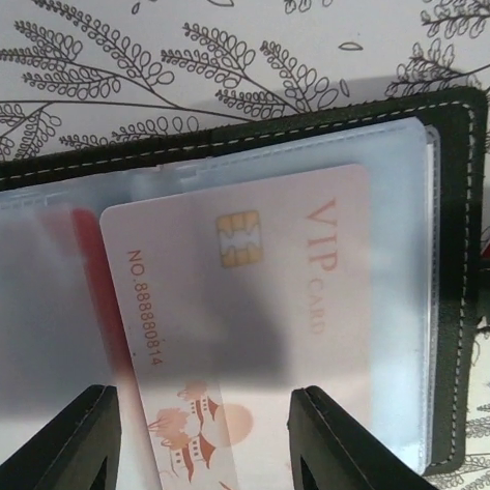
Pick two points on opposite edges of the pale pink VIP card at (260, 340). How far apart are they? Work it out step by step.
True span ≈ 5.5 cm
Endpoints: (133, 362), (370, 321)
Apparent span = √((370 − 133)² + (362 − 321)²) = 241 px
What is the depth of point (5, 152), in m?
0.092
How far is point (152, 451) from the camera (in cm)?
10.7
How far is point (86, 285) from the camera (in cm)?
9.5
